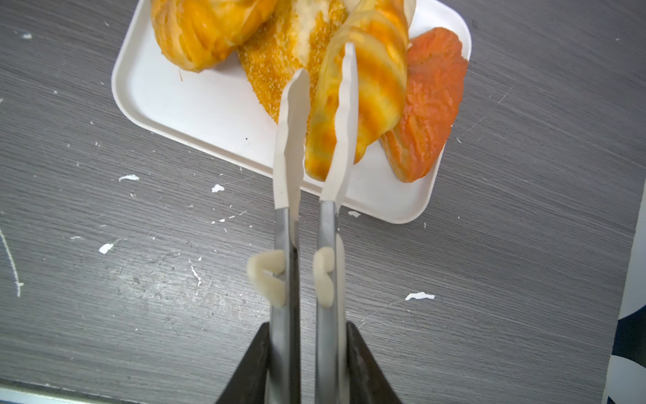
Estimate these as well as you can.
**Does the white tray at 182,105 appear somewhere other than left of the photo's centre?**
No.

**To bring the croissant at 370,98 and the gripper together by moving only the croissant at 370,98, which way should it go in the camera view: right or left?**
Left.

